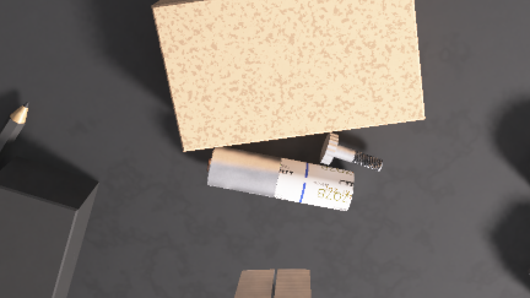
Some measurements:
What is the distance that the fingertips are from the box at (292, 57) in m? Roughly is fine. Answer: The box at (292, 57) sits 0.13 m from the gripper's fingertips.
Estimate the distance between the fingertips and the bolt at (346, 153). Measure in m. Roughly is fine. Answer: The distance separating the bolt at (346, 153) from the fingertips is 0.15 m.
Compute the depth of the battery at (280, 178) in camera coordinates. Measure in m. Roughly is fine. Answer: The depth at the battery at (280, 178) is 0.27 m.
Which way, and how far, should the hand shift sideways to be centered on the box at (21, 267) in m? Roughly is fine. Answer: The off-center distance of the box at (21, 267) from the gripper centerline is 0.12 m to the left.
Quick check: fingertips to the box at (21, 267), along the approach axis, how far in m? Roughly is fine. Answer: Along the tool axis, the box at (21, 267) sits beyond the tool tip by 0.13 m.
